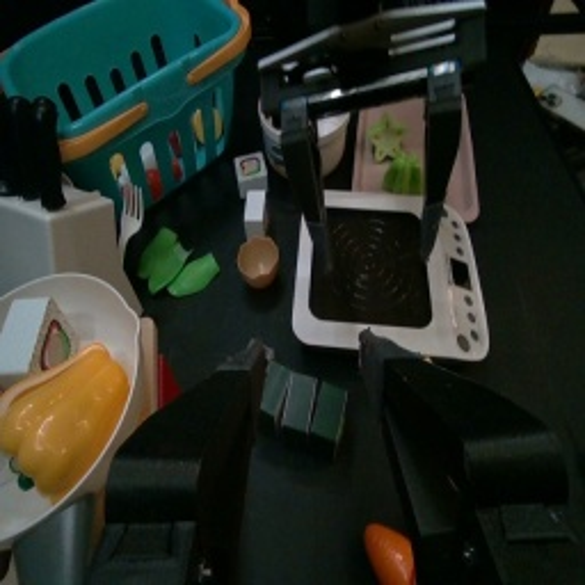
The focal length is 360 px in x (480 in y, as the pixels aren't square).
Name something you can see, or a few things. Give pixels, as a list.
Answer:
- teal slatted basket (138, 92)

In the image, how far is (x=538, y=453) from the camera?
0.231 ft

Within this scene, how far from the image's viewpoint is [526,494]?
7.0 cm

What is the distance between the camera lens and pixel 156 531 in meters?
0.070

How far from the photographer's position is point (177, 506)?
0.070m

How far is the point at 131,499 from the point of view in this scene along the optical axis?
7.0 cm
